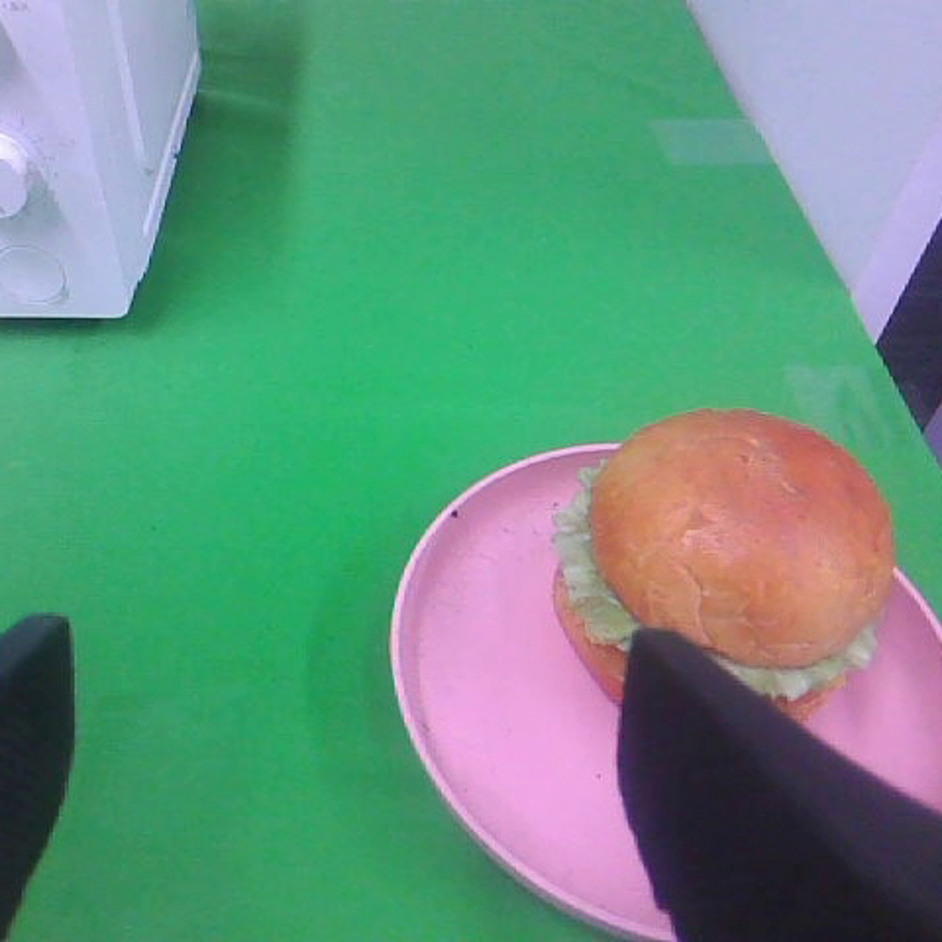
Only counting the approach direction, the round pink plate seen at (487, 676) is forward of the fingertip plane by 22.4 centimeters.
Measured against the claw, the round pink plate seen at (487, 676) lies right.
